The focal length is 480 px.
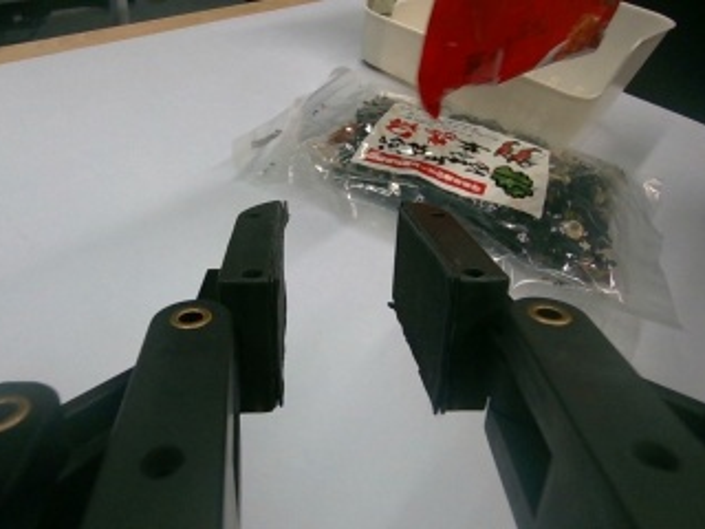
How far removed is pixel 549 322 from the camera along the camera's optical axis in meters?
0.076

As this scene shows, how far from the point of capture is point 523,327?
0.075 meters

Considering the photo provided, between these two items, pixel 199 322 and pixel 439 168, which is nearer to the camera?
pixel 199 322

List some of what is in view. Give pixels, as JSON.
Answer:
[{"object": "red bag", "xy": [507, 45]}]

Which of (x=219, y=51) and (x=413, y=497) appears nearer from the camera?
(x=413, y=497)

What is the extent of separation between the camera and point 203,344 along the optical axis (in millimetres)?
68

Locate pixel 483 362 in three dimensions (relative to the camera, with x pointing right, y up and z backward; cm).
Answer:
(2.3, -1.7, -8.6)

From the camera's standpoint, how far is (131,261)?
23.3 centimetres

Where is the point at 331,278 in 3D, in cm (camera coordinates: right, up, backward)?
(-1.2, -0.8, -25.7)

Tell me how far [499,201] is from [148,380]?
265mm

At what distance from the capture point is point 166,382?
60 millimetres

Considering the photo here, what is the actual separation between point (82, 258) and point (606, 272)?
0.927 ft

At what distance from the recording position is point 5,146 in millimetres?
276

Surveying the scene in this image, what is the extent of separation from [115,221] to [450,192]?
0.643 ft

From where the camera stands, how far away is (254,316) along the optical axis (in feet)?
0.262

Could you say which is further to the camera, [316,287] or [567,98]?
[567,98]

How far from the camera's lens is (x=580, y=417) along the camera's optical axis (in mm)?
58
